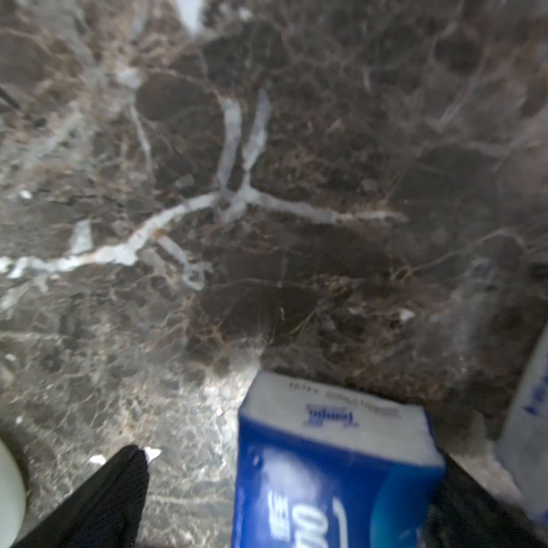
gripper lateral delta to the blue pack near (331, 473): right 1.3 cm
